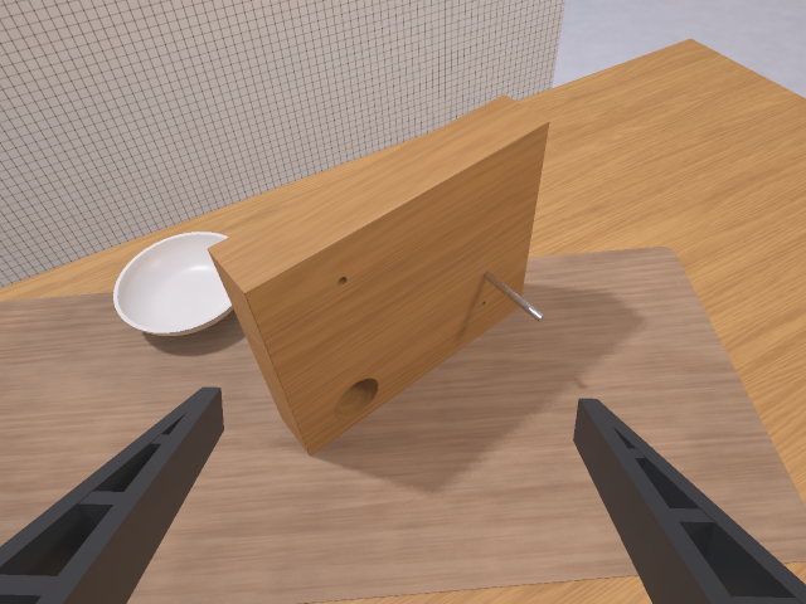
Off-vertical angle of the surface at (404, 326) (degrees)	0 degrees
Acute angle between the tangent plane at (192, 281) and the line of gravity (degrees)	90 degrees
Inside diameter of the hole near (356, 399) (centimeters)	3.5 cm
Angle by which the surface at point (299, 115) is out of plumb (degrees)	0 degrees
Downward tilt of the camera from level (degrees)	50 degrees
